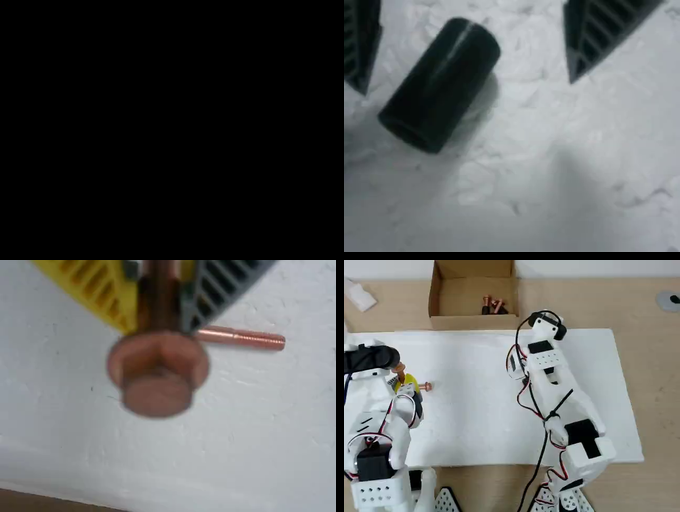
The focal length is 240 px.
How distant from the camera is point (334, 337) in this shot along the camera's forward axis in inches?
7.27
